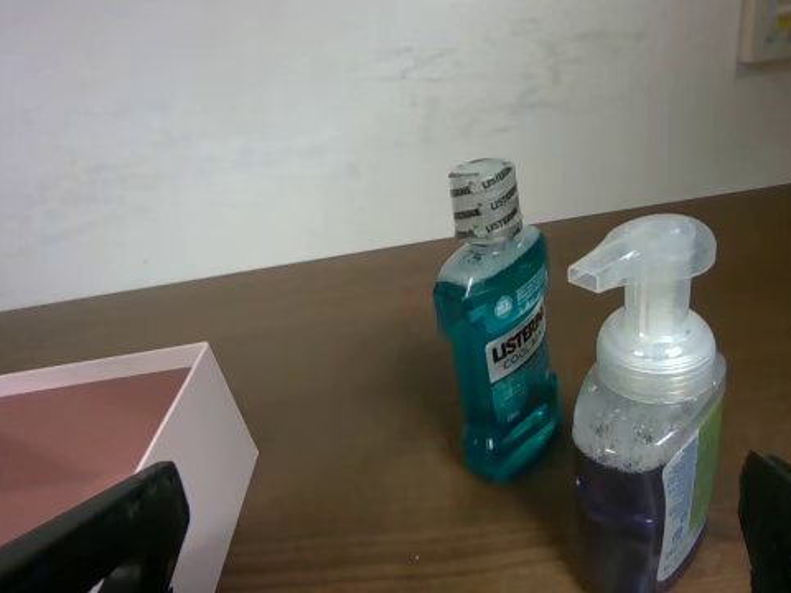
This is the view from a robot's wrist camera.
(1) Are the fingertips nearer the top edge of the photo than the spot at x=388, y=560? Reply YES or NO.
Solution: YES.
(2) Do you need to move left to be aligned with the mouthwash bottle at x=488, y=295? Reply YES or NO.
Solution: NO.
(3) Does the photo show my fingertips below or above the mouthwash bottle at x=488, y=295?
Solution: Below.
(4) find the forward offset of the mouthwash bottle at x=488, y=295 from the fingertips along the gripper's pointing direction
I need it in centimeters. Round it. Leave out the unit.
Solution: 16
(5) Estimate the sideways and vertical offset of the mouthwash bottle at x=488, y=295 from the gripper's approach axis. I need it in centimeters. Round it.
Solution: 2 right, 3 down
